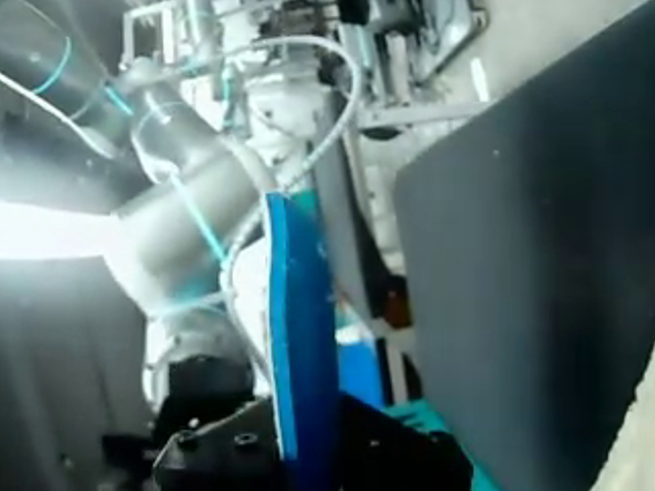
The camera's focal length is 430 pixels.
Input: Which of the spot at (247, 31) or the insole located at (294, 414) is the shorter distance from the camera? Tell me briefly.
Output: Closer: the insole located at (294, 414)
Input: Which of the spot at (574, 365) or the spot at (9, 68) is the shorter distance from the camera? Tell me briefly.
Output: Closer: the spot at (574, 365)
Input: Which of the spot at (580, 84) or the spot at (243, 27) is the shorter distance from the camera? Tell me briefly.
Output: Closer: the spot at (580, 84)
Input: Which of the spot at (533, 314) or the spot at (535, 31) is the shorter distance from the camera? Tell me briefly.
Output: Closer: the spot at (533, 314)
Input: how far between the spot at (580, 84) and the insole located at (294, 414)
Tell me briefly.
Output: Approximately 22 cm.
